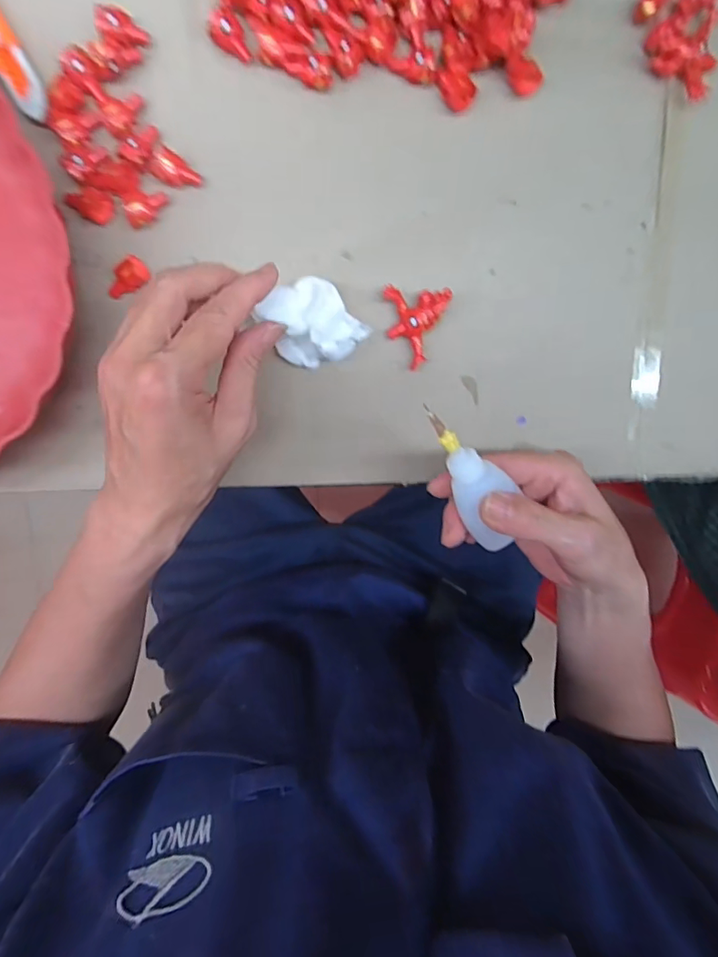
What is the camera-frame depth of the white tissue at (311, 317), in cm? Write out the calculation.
Edges: (276, 285), (338, 361)
Physical size across the view ≈ 5.8 cm
Size in the image = √((338 - 276)² + (361 - 285)²) = 98 px
Focal length ≈ 490 px
Depth = focal length × physical size / size in the image = 490 × 5.8 / 98 = 29.0 cm
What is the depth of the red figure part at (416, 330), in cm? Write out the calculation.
Edges: (418, 294), (418, 368)
Physical size across the view ≈ 4.5 cm
Size in the image = 368 - 294 = 74 px
Depth = focal length × physical size / size in the image = 490 × 4.5 / 74 = 29.8 cm
